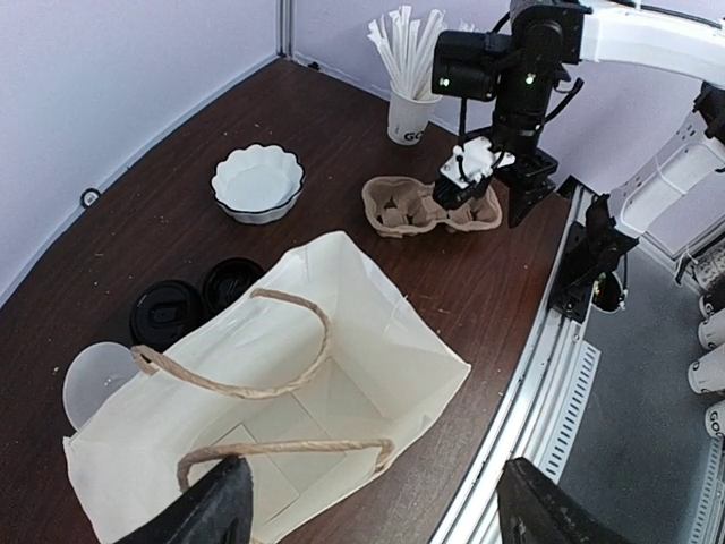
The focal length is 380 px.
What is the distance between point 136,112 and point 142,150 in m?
0.075

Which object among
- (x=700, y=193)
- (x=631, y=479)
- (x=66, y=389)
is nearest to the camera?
(x=66, y=389)

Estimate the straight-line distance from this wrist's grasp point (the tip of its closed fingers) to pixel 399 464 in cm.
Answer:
36.5

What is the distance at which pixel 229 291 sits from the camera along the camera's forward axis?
47.9 cm

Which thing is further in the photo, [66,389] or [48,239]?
[48,239]

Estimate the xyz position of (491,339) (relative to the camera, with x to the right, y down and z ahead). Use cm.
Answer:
(16.4, 7.8, 50.9)

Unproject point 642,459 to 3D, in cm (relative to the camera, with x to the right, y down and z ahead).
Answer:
(41.9, 27.3, 44.6)

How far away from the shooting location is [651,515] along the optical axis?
0.404 metres

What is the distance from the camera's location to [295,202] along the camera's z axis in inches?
21.33

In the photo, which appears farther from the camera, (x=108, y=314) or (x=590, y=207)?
(x=590, y=207)

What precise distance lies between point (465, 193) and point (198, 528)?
1.234ft

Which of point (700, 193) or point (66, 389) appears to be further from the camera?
point (700, 193)

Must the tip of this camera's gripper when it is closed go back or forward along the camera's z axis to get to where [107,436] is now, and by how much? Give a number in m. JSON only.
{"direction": "forward", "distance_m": 0.080}

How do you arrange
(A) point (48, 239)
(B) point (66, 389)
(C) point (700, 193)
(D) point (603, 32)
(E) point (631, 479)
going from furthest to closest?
1. (C) point (700, 193)
2. (A) point (48, 239)
3. (E) point (631, 479)
4. (B) point (66, 389)
5. (D) point (603, 32)

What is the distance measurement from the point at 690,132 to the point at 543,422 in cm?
41.5

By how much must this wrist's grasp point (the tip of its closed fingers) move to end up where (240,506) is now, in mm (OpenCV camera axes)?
(-37, 8, -5)

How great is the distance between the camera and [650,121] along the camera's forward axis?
0.504 meters

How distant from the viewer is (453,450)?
0.434 meters

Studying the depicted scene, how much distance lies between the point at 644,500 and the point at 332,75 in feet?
3.368

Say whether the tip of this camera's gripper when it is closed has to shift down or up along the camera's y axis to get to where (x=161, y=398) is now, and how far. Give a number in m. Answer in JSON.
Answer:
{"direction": "down", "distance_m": 0.023}

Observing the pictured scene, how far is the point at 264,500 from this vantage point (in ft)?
1.234

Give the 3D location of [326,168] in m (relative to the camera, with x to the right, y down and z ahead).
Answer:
(-0.075, -0.189, 0.606)

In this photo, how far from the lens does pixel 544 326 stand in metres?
0.530

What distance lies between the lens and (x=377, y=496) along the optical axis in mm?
398

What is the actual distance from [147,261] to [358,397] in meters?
0.354

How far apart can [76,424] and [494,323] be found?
555 millimetres

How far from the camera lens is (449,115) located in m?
0.710
